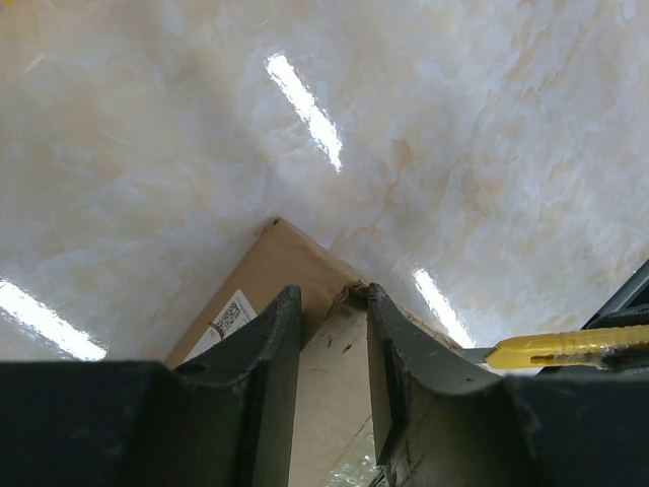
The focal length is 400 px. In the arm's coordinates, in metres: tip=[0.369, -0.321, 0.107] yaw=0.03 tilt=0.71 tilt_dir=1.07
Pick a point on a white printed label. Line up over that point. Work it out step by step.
White printed label: pixel (237, 311)
Going straight down, the gripper lands at: (332, 295)
Gap right in the image: about -0.028 m
Gap up in the image: about -0.027 m
Image right, in the arm's axes = (cos(yaw), sin(yaw)) = (cos(0.03), sin(0.03)) = (1.000, 0.030)
Image up, in the arm's axes = (-sin(yaw), cos(yaw)) = (-0.030, 1.000)
Move = gap right * image right + gap up * image up = -0.028 * (1.000, 0.030) + (-0.027) * (-0.030, 1.000) = (-0.027, -0.028) m
Target = tip + move = (0.369, -0.321) + (-0.027, -0.028) = (0.342, -0.349) m
Distance to move = sqrt((-0.027)^2 + (-0.028)^2) = 0.039 m
Lined up before the move (within 0.02 m)? 0.039 >= 0.02, so no
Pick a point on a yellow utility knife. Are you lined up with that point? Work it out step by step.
Yellow utility knife: pixel (584, 347)
Going straight down, the gripper lands at: (332, 295)
Gap right in the image: about 0.095 m
Gap up in the image: about -0.026 m
Image right, in the arm's axes = (cos(yaw), sin(yaw)) = (cos(0.03), sin(0.03)) = (1.000, 0.030)
Image up, in the arm's axes = (-sin(yaw), cos(yaw)) = (-0.030, 1.000)
Move = gap right * image right + gap up * image up = 0.095 * (1.000, 0.030) + (-0.026) * (-0.030, 1.000) = (0.096, -0.023) m
Target = tip + move = (0.369, -0.321) + (0.096, -0.023) = (0.465, -0.344) m
Distance to move = sqrt(0.096^2 + (-0.023)^2) = 0.099 m
Lined up (within 0.02 m)? 0.099 >= 0.02, so no
